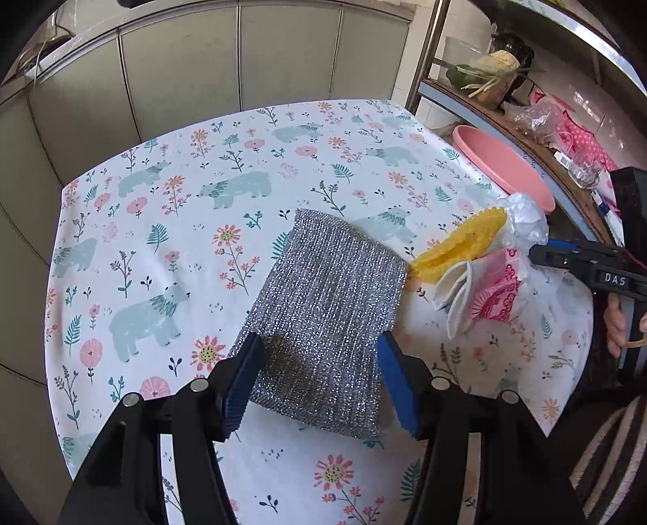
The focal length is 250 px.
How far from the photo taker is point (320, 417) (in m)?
0.109

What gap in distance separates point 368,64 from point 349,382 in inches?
48.09

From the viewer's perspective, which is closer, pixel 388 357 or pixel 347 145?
pixel 388 357

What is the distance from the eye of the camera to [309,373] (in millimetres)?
121

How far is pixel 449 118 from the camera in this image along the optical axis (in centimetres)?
81.3

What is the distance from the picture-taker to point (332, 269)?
15.6 centimetres

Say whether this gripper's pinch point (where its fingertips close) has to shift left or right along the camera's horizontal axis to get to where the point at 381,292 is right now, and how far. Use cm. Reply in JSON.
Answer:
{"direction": "right", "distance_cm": 3.8}

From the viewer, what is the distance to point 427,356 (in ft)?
0.451

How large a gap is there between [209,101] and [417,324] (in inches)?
37.71

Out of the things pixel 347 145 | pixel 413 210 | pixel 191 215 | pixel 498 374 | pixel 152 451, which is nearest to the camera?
pixel 152 451

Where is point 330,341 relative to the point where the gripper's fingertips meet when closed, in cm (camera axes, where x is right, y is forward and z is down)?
(0.5, 0.1, 0.1)

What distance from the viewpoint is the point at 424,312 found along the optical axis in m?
0.154

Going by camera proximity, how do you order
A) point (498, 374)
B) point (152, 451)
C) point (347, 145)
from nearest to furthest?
point (152, 451), point (498, 374), point (347, 145)

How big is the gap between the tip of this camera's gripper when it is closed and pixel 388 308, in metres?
0.047

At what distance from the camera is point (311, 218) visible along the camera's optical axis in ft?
0.578

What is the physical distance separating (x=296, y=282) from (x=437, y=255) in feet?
0.299

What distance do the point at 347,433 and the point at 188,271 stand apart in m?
0.139

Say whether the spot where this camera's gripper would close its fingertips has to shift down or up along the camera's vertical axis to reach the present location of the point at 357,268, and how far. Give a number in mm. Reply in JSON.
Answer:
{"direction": "up", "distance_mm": 39}

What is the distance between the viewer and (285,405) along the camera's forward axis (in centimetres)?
11.1

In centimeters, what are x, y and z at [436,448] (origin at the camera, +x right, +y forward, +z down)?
(3.0, 4.9, 4.6)

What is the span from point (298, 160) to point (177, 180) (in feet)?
0.399

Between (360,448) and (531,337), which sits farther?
(531,337)

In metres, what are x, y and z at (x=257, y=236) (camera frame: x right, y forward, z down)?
(-0.046, 0.173, -0.028)

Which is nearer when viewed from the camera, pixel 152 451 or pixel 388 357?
pixel 152 451

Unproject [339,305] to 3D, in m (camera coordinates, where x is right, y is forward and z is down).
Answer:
(0.010, 0.143, 0.018)

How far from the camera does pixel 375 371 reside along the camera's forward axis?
125mm

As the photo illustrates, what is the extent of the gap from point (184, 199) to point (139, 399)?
0.570ft
